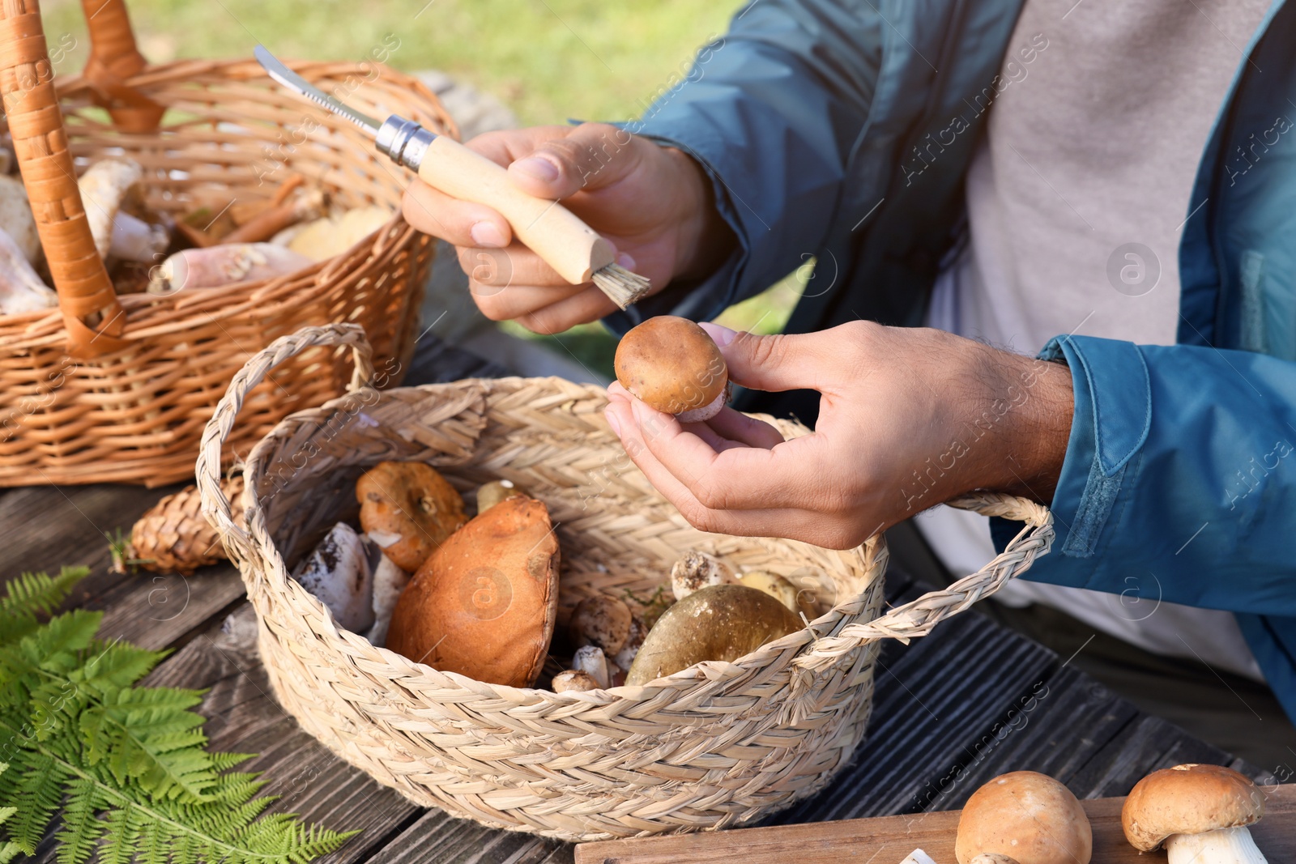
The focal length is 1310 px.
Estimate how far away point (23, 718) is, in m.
0.55
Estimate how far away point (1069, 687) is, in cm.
60.7
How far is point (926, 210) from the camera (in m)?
0.81
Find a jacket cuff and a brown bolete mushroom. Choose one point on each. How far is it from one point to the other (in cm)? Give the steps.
Jacket cuff: pixel (1094, 447), depth ≈ 54.0 cm
Brown bolete mushroom: pixel (485, 597), depth ≈ 54.9 cm
Offset across the image ≈ 26.1 cm
Depth offset = 54.9 - 54.0 = 0.9 cm
Straight-line distance = sqrt(offset across the image^2 + depth offset^2) = sqrt(26.1^2 + 0.9^2) = 26.1 cm
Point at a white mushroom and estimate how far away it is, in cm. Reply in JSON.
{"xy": [223, 266], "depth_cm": 68.6}
